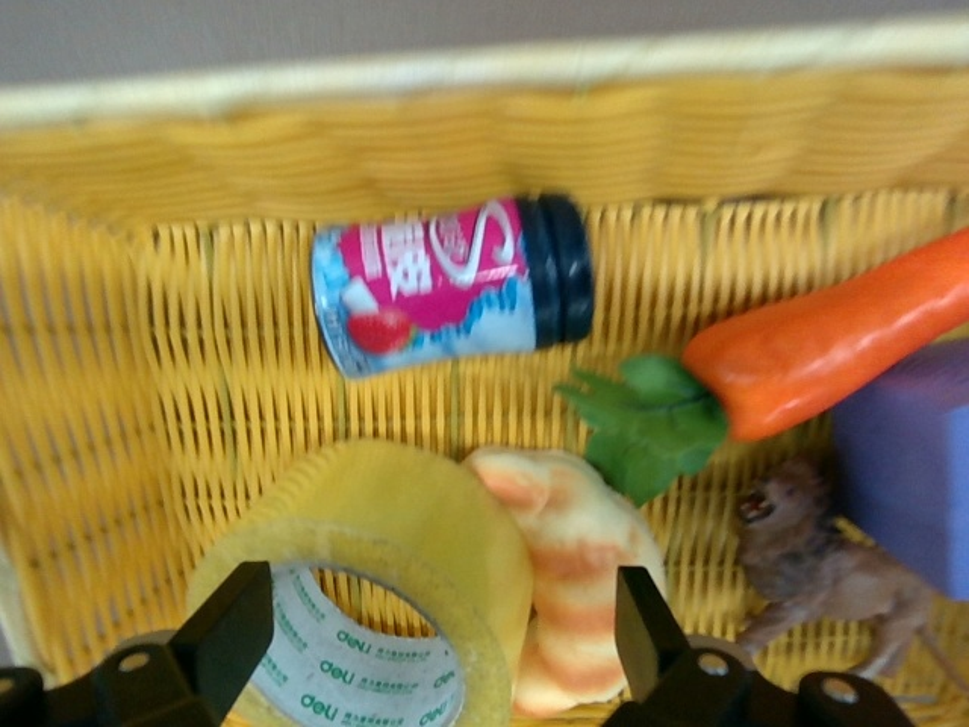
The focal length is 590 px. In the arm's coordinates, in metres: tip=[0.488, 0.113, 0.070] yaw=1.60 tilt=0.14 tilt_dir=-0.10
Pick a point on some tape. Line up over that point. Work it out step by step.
Tape: pixel (377, 561)
Going straight down, the gripper lands at: (451, 560)
Error right in the image ≈ -0.021 m
Error up in the image ≈ 0.003 m
Image right, in the arm's axes = (cos(yaw), sin(yaw)) = (cos(1.60), sin(1.60)) = (-0.029, 1.000)
Image up, in the arm's axes = (-sin(yaw), cos(yaw)) = (-1.000, -0.029)
Move = error right × image right + error up × image up = -0.021 × (-0.029, 1.000) + 0.003 × (-1.000, -0.029) = (-0.002, -0.021) m
Goal = tip + move = (0.488, 0.113) + (-0.002, -0.021) = (0.486, 0.092) m
Length of the move = √((-0.002)² + (-0.021)²) = 0.021 m
Lined up already (within 0.02 m)? 0.021 ≥ 0.02, so no
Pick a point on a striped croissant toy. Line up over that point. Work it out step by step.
Striped croissant toy: pixel (574, 583)
Going straight down, the gripper lands at: (451, 560)
Error right in the image ≈ 0.040 m
Error up in the image ≈ -0.027 m
Image right, in the arm's axes = (cos(yaw), sin(yaw)) = (cos(1.60), sin(1.60)) = (-0.029, 1.000)
Image up, in the arm's axes = (-sin(yaw), cos(yaw)) = (-1.000, -0.029)
Move = error right × image right + error up × image up = 0.040 × (-0.029, 1.000) + (-0.027) × (-1.000, -0.029) = (0.026, 0.041) m
Goal = tip + move = (0.488, 0.113) + (0.026, 0.041) = (0.514, 0.154) m
Length of the move = √(0.026² + 0.041²) = 0.049 m
Lined up already (within 0.02 m)? 0.049 ≥ 0.02, so no
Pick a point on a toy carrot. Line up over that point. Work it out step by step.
Toy carrot: pixel (831, 349)
Going straight down, the gripper lands at: (451, 560)
Error right in the image ≈ 0.118 m
Error up in the image ≈ 0.058 m
Image right, in the arm's axes = (cos(yaw), sin(yaw)) = (cos(1.60), sin(1.60)) = (-0.029, 1.000)
Image up, in the arm's axes = (-sin(yaw), cos(yaw)) = (-1.000, -0.029)
Move = error right × image right + error up × image up = 0.118 × (-0.029, 1.000) + 0.058 × (-1.000, -0.029) = (-0.061, 0.116) m
Goal = tip + move = (0.488, 0.113) + (-0.061, 0.116) = (0.427, 0.229) m
Length of the move = √((-0.061)² + 0.116²) = 0.131 m
Lined up already (within 0.02 m)? 0.131 ≥ 0.02, so no
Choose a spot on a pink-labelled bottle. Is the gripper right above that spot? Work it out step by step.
Pink-labelled bottle: pixel (454, 288)
Going straight down, the gripper lands at: (451, 560)
Error right in the image ≈ 0.002 m
Error up in the image ≈ 0.078 m
Image right, in the arm's axes = (cos(yaw), sin(yaw)) = (cos(1.60), sin(1.60)) = (-0.029, 1.000)
Image up, in the arm's axes = (-sin(yaw), cos(yaw)) = (-1.000, -0.029)
Move = error right × image right + error up × image up = 0.002 × (-0.029, 1.000) + 0.078 × (-1.000, -0.029) = (-0.078, 0.000) m
Goal = tip + move = (0.488, 0.113) + (-0.078, 0.000) = (0.410, 0.113) m
Length of the move = √((-0.078)² + 0.000²) = 0.078 m
Lined up (within 0.02 m)? 0.078 ≥ 0.02, so no
